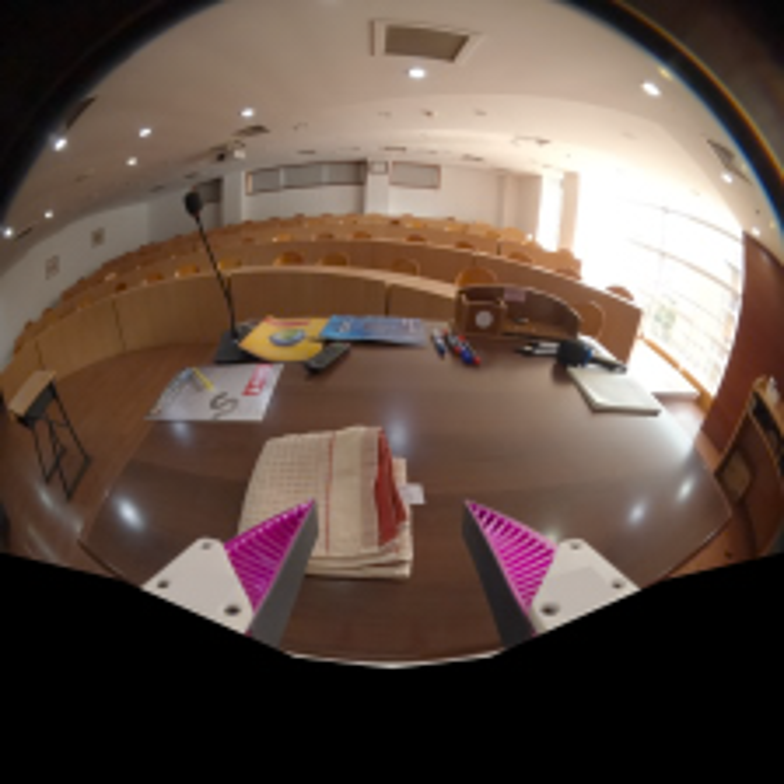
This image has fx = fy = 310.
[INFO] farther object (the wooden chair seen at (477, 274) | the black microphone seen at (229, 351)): wooden chair
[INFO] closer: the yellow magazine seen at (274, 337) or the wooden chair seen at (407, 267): yellow magazine
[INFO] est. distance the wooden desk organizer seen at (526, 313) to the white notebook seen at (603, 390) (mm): 382
